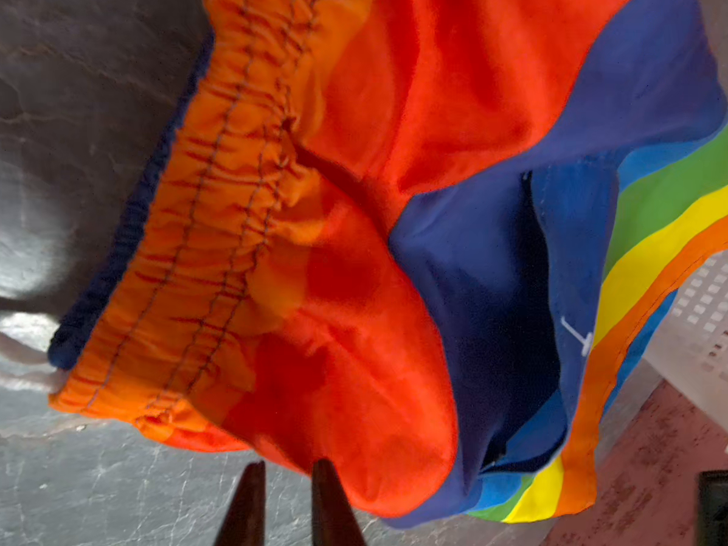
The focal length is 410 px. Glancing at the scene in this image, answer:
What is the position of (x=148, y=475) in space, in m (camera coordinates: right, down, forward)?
(-0.092, 0.080, 0.164)

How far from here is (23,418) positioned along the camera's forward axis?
12.0 cm

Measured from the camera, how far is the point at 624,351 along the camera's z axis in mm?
374

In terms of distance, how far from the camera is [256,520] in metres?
0.08

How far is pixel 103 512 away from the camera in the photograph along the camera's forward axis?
15.7cm

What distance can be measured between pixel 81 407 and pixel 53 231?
5.1 centimetres

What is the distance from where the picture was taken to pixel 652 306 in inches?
14.60

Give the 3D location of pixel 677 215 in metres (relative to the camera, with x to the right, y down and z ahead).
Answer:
(0.205, -0.038, 0.318)

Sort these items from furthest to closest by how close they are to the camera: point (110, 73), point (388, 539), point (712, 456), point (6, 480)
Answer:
point (712, 456) → point (388, 539) → point (6, 480) → point (110, 73)

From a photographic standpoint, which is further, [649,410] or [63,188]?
[649,410]

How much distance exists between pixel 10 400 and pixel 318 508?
10.9 centimetres

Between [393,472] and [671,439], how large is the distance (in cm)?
72.5

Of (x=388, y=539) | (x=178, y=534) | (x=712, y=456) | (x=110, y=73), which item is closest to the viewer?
(x=110, y=73)

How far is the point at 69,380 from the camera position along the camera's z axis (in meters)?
0.11

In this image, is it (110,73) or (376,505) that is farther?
(376,505)

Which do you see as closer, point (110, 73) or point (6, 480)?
point (110, 73)

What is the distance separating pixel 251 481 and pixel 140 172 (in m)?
0.09

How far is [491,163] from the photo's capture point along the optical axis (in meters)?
0.14

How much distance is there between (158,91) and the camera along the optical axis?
0.11 meters

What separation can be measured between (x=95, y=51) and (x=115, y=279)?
5.8cm

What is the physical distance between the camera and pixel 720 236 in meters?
0.34

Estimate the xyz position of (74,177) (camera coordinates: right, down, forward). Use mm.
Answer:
(-81, -25, 101)

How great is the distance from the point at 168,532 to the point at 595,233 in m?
0.23
